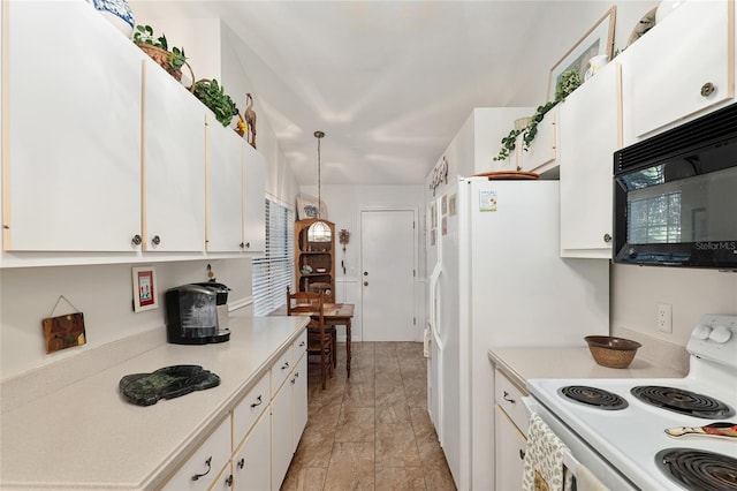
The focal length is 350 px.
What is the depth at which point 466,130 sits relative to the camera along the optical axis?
2.86m

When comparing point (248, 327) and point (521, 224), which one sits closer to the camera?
point (521, 224)

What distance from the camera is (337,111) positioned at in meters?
3.61

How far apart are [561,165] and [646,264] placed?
779 millimetres

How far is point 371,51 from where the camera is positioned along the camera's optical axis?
277 cm

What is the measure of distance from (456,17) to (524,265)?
1804mm

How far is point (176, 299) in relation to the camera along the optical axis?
1.86 meters

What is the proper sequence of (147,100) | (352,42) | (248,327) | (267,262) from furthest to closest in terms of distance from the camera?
1. (267,262)
2. (352,42)
3. (248,327)
4. (147,100)

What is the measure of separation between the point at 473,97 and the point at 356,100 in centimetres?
113

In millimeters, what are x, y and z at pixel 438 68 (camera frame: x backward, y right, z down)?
(-2928, 585, -1484)

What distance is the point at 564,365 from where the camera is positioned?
5.05ft

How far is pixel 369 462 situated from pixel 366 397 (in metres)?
1.05

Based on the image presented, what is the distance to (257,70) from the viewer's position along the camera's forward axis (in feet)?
9.88

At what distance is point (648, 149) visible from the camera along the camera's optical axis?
1.09 m

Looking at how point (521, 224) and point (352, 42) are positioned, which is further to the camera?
point (352, 42)

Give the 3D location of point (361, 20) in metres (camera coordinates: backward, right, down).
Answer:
(-2.47, -0.05, -1.59)

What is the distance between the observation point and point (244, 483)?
138 cm

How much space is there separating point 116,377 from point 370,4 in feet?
8.34

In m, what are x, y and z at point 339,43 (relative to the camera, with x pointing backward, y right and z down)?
(-2.69, -0.23, -1.56)

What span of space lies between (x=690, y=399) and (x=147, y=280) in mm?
2239

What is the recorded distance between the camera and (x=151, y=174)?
4.30 ft

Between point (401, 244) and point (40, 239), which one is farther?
point (401, 244)

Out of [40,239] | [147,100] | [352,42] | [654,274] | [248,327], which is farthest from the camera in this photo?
[352,42]
